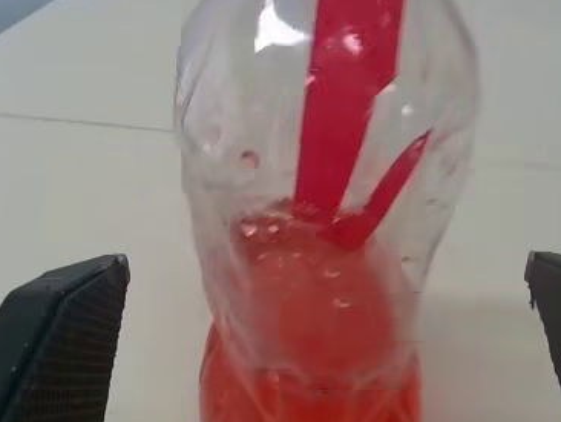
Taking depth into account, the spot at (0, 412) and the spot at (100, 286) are 3.1 centimetres apart.
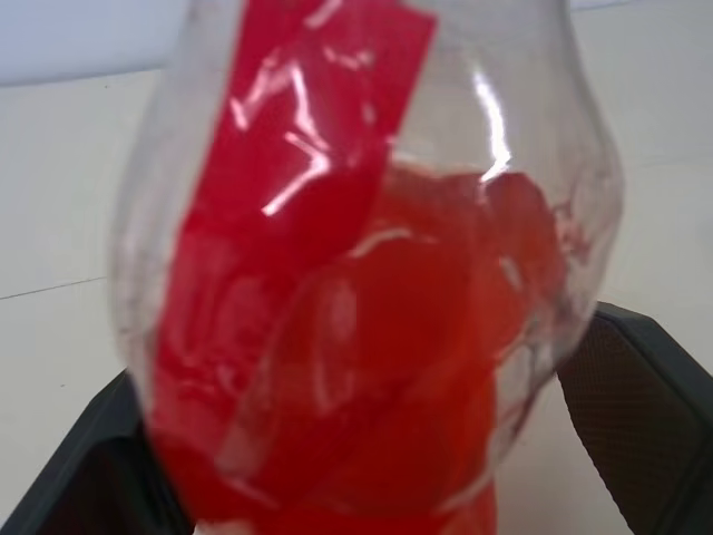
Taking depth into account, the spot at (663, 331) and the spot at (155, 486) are 8.5 centimetres apart.
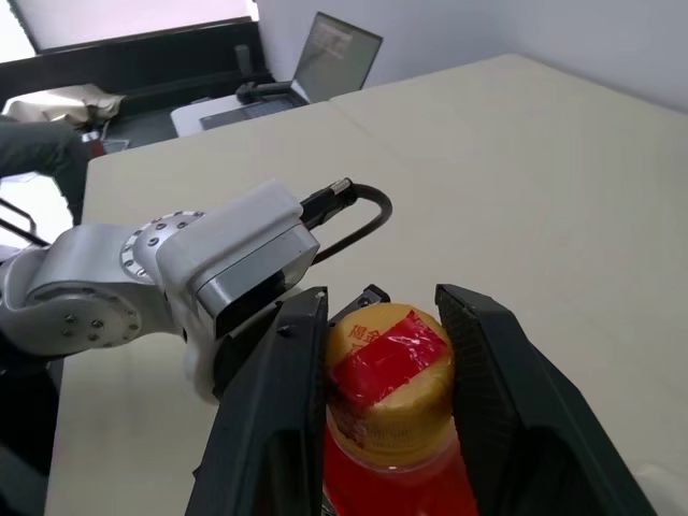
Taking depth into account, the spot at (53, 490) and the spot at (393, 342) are 30.4 centimetres apart.
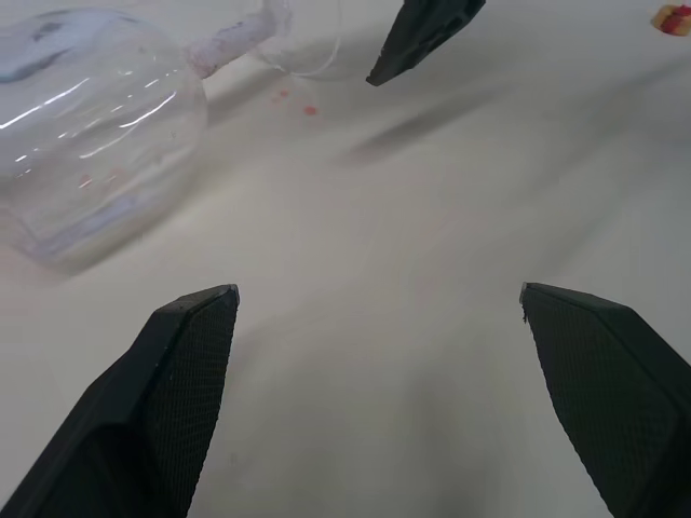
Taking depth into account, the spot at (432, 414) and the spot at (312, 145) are 14.7 centimetres apart.
